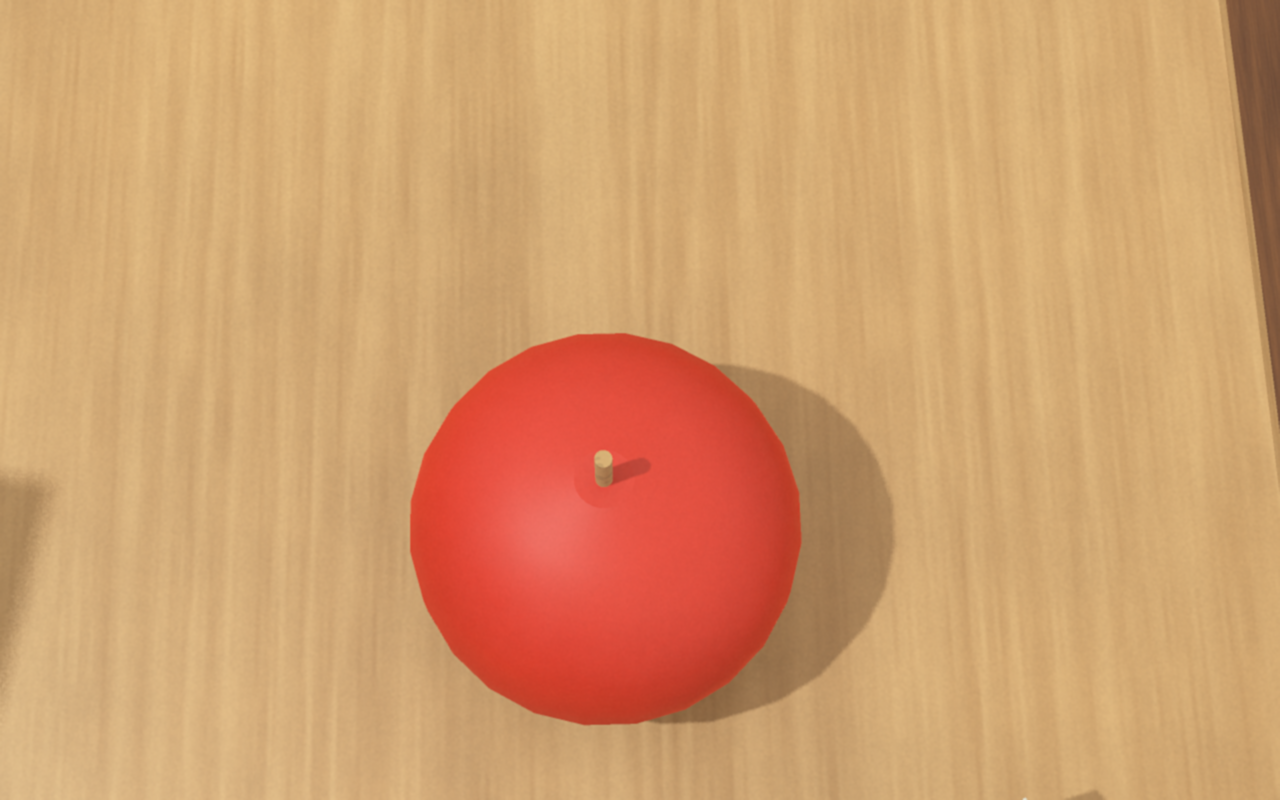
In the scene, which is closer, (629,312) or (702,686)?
(702,686)

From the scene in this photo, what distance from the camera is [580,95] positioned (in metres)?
0.388

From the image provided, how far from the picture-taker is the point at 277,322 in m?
0.374

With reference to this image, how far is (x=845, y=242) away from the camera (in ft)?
1.245

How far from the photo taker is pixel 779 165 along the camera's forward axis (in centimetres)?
38.4

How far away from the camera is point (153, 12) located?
39.3 centimetres

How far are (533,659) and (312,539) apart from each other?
0.216 feet

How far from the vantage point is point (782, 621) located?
0.358 m

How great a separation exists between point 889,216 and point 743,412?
0.074 m

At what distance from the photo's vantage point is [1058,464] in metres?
0.367

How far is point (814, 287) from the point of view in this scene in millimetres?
377

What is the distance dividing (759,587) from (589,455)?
33 millimetres

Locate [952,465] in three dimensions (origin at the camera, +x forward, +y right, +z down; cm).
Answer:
(36.7, 5.4, 1.1)

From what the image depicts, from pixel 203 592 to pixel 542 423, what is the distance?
8.1 centimetres

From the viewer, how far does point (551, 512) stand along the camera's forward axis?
1.007 feet

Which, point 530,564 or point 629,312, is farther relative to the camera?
point 629,312

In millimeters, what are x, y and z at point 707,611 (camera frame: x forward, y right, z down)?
(310, 10, 31)

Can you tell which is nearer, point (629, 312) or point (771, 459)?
point (771, 459)

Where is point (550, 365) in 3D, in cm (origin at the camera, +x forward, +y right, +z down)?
(32.0, -1.3, -0.5)
